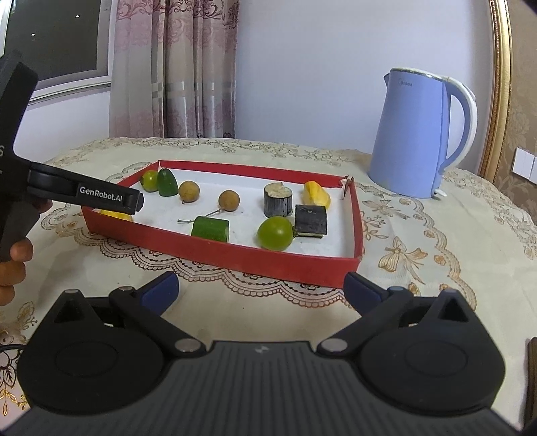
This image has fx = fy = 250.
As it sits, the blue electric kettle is 22 cm tall.
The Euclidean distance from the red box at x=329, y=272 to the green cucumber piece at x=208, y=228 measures 12 cm.
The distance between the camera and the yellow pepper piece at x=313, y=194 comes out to 32 cm.
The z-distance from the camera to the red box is 20 cm.
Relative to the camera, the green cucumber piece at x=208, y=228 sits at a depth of 23 cm.
